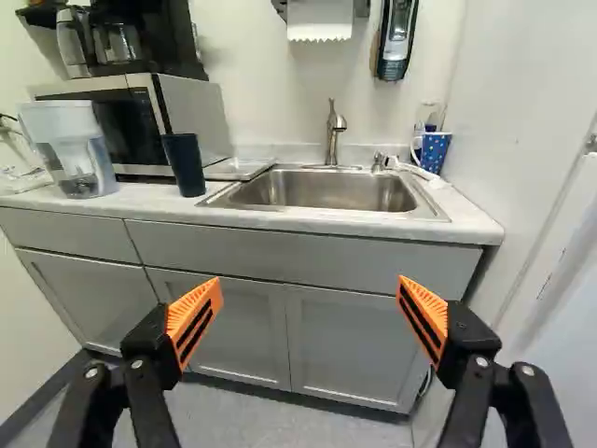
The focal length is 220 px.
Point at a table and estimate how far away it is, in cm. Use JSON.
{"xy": [150, 210], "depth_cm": 57.7}
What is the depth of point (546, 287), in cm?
34.1
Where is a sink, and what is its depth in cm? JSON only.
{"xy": [317, 189], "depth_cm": 93.6}
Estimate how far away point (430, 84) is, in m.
0.826
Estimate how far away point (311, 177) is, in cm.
92.4
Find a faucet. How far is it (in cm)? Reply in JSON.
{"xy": [333, 136], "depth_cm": 88.5}
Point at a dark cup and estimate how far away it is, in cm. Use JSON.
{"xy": [186, 164], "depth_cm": 59.7}
